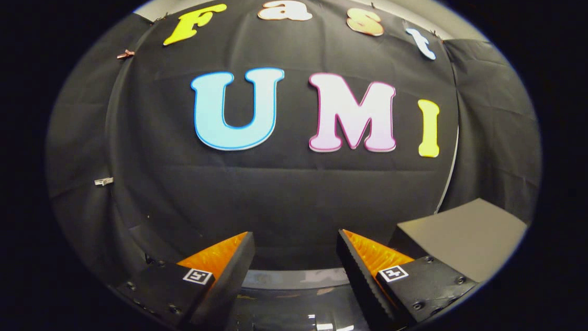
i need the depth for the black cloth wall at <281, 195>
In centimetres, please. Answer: 57.8 cm
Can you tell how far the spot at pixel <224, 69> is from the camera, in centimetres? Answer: 47.7 cm
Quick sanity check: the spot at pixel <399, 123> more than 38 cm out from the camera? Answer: yes
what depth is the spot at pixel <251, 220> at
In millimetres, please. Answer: 587 mm
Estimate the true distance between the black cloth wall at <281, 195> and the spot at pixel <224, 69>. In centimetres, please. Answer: 55.1 cm
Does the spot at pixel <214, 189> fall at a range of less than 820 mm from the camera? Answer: yes
